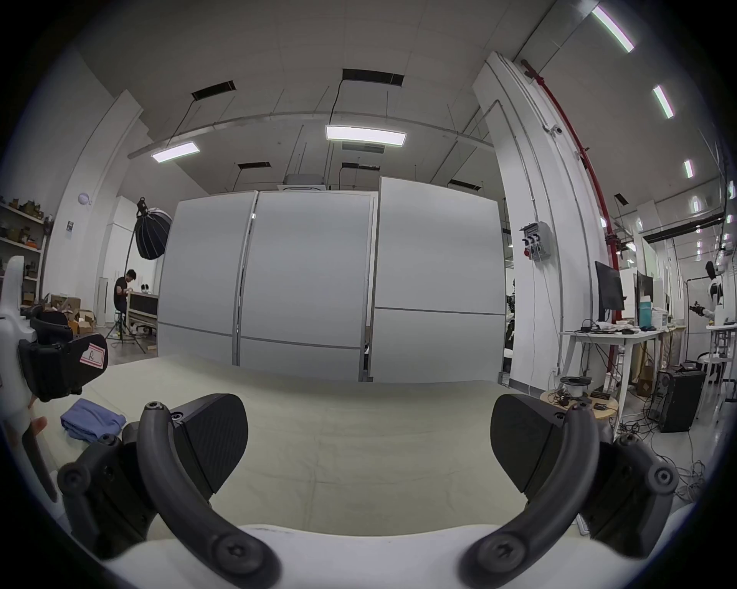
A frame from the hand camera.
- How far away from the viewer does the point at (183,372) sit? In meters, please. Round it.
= 0.8
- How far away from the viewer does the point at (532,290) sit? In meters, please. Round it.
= 2.0
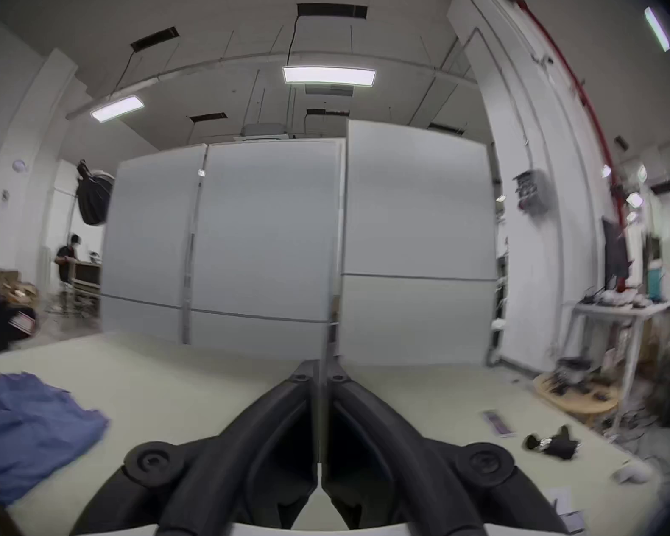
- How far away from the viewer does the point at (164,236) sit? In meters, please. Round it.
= 1.5
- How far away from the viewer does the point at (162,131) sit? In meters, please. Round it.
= 6.0
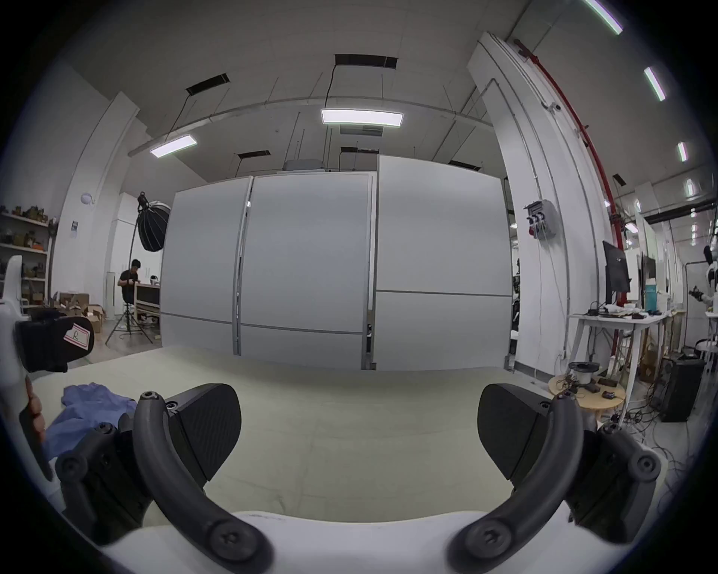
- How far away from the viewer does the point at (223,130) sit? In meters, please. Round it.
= 4.4
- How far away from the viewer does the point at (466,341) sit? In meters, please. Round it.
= 1.5
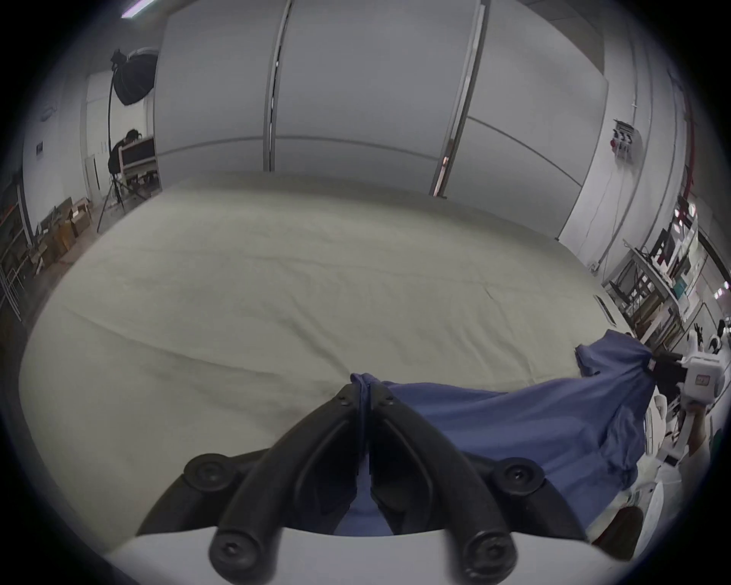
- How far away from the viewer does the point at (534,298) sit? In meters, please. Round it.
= 0.4
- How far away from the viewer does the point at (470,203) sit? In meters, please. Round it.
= 1.2
